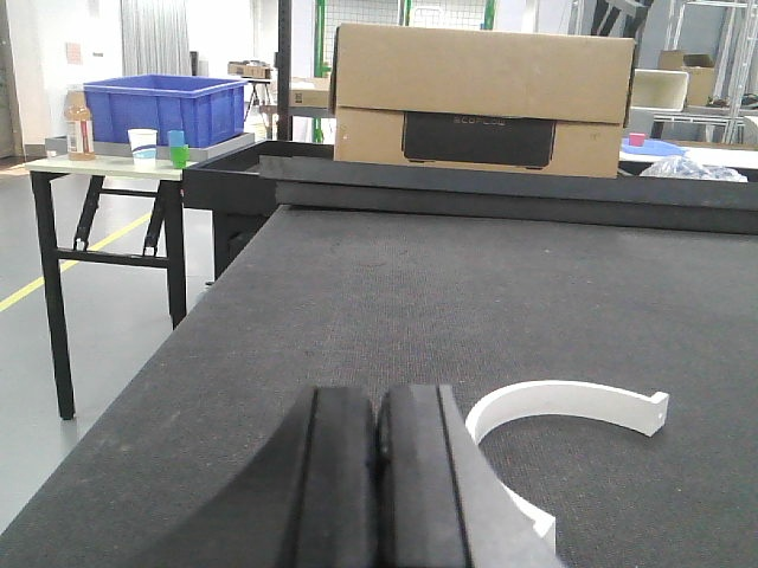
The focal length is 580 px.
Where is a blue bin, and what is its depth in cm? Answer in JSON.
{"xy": [166, 107], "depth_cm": 150.8}
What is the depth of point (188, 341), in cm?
51.5
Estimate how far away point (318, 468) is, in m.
0.085
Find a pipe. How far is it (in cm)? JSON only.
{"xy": [569, 398], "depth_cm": 42.4}
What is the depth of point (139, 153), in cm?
144.2
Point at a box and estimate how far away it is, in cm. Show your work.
Pixel: (474, 95)
Endpoints: (332, 92), (628, 108)
Apparent span = sqrt((628 - 332)^2 + (108 - 92)^2) = 296 px
Actual span: about 47.2 cm
Distance = focal length * actual span / apparent span = 580 * 47.2 / 296 = 92.5 cm
